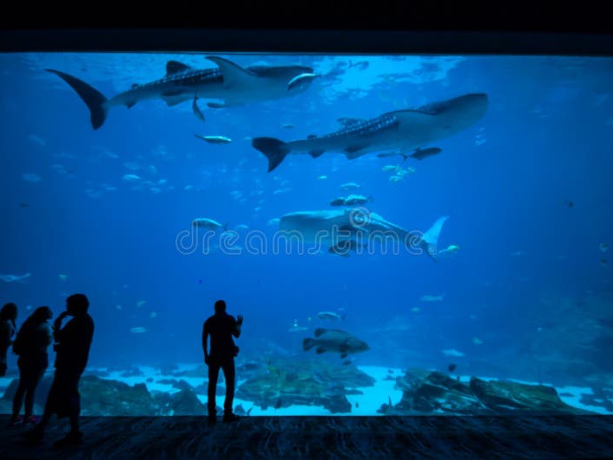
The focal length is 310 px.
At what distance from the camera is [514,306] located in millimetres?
30551

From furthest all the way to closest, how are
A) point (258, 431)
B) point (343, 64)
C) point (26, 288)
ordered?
point (26, 288)
point (343, 64)
point (258, 431)

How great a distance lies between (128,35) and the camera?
14.9ft

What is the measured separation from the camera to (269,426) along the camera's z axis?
12.9 feet

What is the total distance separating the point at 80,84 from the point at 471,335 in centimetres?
3704

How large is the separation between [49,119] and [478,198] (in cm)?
7978

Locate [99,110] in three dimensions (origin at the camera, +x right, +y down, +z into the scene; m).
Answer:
(-3.80, -2.20, 5.76)

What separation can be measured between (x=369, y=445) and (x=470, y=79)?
2346 centimetres

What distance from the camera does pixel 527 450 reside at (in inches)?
129

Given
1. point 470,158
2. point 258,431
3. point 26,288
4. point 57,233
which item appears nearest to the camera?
point 258,431

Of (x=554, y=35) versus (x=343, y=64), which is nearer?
(x=554, y=35)

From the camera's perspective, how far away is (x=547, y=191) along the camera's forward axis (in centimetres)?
6977

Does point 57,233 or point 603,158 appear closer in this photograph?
point 603,158

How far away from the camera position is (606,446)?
10.8 feet

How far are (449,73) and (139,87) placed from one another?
20150 millimetres

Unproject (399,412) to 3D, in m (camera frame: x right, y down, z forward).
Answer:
(2.62, 5.16, 8.90)

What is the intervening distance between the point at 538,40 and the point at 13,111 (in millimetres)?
39823

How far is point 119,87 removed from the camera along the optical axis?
21507 mm

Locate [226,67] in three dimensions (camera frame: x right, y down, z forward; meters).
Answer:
(-1.20, -2.44, 4.72)

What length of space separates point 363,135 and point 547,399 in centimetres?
814

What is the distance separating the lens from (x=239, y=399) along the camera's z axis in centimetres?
1238

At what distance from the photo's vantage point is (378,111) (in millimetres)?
26131

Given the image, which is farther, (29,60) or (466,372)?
(466,372)
